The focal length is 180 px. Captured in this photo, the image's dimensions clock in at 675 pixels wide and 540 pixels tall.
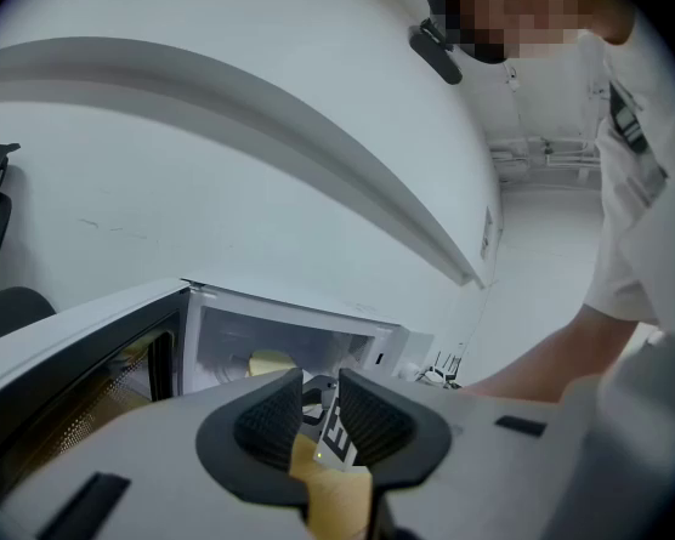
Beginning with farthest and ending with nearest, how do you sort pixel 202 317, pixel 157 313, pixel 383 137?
pixel 383 137 → pixel 202 317 → pixel 157 313

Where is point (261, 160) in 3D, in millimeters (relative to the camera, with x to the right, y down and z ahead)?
(-254, -380, 548)

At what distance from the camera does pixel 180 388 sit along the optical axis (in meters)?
0.172

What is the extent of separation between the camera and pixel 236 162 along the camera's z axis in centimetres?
50.0

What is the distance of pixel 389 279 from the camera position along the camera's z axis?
3.454 feet

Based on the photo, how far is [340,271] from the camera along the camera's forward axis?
82.4 cm

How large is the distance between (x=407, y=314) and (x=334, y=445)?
1.228 metres

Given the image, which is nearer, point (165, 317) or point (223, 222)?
point (165, 317)

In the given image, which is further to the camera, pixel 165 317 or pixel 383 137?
pixel 383 137

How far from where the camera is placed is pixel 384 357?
333 mm

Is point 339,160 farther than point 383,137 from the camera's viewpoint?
Yes

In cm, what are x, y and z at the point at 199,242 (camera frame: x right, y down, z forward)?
(-42.5, -9.2, 47.7)

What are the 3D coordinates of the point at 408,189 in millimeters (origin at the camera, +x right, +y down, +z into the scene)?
(325, -364, 780)

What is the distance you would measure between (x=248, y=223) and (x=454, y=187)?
1.296 meters

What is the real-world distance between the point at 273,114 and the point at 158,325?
0.702 metres

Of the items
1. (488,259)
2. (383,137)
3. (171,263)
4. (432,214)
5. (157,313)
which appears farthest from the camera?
(488,259)

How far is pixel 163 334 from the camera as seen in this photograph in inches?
5.23

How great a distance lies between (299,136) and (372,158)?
0.287 meters

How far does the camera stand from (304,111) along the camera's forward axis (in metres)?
0.468

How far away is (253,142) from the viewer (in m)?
0.517

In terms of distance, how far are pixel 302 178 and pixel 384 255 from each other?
1.896 ft

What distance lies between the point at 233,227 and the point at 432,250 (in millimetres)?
1336

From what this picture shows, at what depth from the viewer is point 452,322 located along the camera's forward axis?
1860 millimetres
